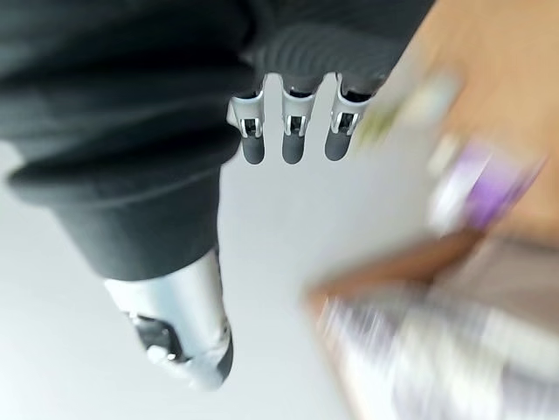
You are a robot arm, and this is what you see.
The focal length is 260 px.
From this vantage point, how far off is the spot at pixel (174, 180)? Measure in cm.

6.4 centimeters.

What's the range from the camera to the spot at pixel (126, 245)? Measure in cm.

7.4 centimeters.

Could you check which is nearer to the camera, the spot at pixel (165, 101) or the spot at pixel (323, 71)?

The spot at pixel (165, 101).

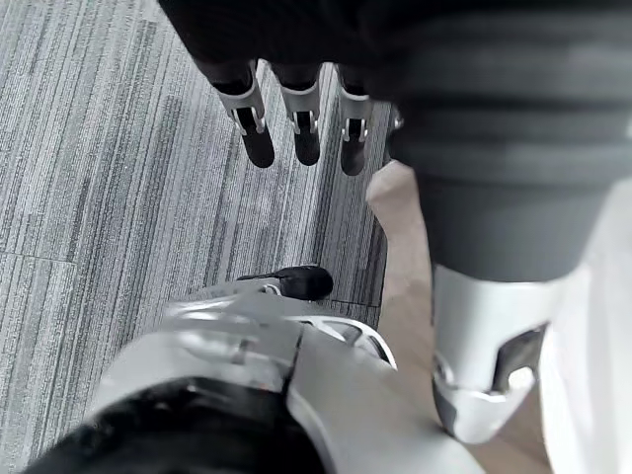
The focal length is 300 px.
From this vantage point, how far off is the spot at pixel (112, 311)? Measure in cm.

56.1 centimeters.

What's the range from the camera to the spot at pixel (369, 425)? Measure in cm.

9.0 centimeters.

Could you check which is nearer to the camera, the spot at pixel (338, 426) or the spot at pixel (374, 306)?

The spot at pixel (338, 426).

